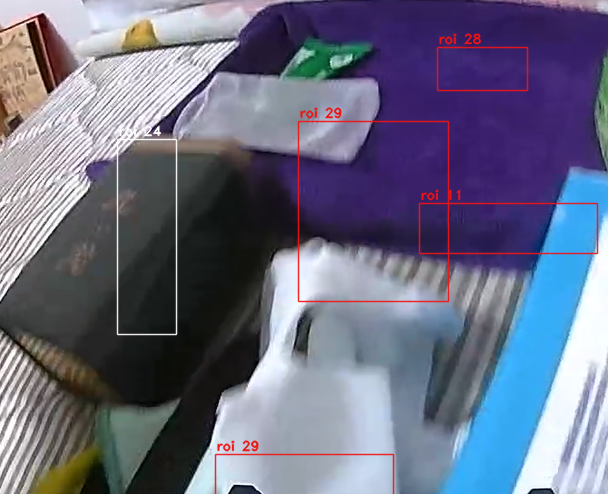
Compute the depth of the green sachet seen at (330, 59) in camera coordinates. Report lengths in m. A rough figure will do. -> About 0.39 metres from the camera.
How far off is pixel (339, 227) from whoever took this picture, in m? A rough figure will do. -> Close to 0.26 metres.
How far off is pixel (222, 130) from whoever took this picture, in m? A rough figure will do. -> I'd estimate 0.31 metres.
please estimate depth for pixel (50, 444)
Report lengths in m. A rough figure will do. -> That's 0.24 metres.
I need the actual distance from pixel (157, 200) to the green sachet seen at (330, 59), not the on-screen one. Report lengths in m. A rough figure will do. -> Just about 0.21 metres.
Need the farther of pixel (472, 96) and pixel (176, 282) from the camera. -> My answer is pixel (472, 96).
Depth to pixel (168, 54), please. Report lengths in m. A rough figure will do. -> It's roughly 0.52 metres from the lens.
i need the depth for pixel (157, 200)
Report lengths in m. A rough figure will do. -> Estimated at 0.23 metres.
